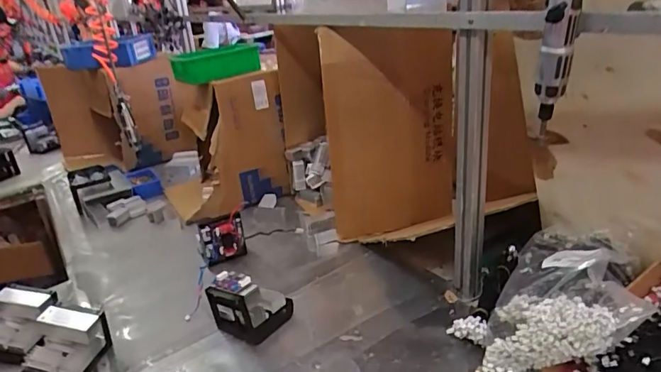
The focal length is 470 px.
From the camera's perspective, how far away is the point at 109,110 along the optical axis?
5.454ft

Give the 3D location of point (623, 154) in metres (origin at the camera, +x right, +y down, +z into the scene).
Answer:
(0.468, -0.050, 0.746)

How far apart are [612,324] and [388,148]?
27.30 inches

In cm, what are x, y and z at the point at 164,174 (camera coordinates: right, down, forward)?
(-60.1, -4.0, 168.6)

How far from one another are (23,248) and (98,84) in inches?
29.29

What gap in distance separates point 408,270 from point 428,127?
345 mm

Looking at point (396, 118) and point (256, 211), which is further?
point (256, 211)

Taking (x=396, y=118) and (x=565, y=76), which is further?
(x=396, y=118)

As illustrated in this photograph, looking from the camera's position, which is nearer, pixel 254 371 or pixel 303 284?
pixel 254 371

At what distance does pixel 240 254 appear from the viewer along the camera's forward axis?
1.178m

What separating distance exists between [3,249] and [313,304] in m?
1.505

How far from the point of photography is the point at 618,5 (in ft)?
2.143

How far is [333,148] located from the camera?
1352mm

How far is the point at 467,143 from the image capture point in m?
0.846

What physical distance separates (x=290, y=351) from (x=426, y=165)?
1.918 ft

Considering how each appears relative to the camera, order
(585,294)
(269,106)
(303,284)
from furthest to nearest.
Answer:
(269,106), (303,284), (585,294)

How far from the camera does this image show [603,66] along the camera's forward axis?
662mm

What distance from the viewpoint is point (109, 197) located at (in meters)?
1.435

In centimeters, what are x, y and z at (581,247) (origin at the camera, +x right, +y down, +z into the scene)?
(44.9, 11.0, 83.3)

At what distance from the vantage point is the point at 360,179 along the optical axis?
1.357 metres

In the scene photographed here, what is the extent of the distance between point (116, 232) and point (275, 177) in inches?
19.06

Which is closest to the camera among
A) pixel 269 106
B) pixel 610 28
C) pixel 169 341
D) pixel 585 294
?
pixel 610 28

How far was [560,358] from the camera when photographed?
26.42 inches
